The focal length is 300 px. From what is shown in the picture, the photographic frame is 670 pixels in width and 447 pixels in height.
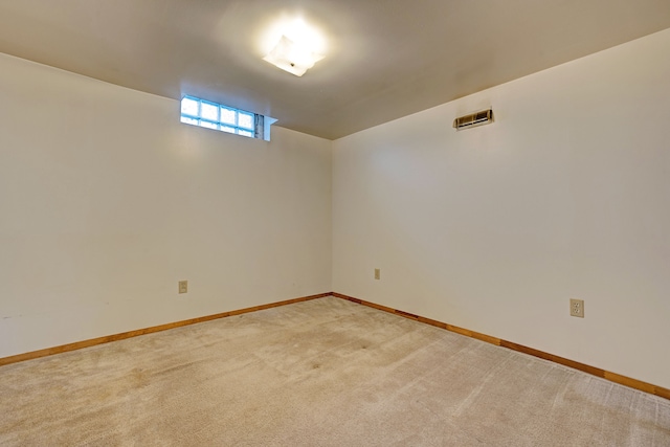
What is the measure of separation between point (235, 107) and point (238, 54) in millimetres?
997

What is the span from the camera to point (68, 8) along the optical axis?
157 centimetres

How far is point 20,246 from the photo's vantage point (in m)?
2.07

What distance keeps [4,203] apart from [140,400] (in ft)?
5.42

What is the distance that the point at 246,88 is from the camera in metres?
2.47

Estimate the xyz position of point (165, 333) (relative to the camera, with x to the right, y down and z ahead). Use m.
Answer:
(-1.46, 0.95, 2.59)

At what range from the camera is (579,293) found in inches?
79.4

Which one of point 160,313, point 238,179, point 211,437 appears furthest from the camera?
point 238,179

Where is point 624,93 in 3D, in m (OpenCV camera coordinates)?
(1.79, -0.80, 1.86)

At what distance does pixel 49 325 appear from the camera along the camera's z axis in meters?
2.17

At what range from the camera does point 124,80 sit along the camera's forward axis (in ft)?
7.69

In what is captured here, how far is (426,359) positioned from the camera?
2131mm

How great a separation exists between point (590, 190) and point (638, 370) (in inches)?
43.9

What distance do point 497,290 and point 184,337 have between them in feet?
8.52

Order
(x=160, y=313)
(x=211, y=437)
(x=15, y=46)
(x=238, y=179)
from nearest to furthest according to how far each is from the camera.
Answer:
(x=211, y=437) < (x=15, y=46) < (x=160, y=313) < (x=238, y=179)

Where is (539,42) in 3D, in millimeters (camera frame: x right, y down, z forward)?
(1250, -1106, 1836)

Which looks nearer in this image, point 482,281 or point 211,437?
point 211,437

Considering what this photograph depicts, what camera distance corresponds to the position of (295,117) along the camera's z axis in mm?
3154

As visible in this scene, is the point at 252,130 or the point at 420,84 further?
the point at 252,130

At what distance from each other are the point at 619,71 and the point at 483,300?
180cm

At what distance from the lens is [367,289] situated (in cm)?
355

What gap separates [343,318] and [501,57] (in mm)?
2524
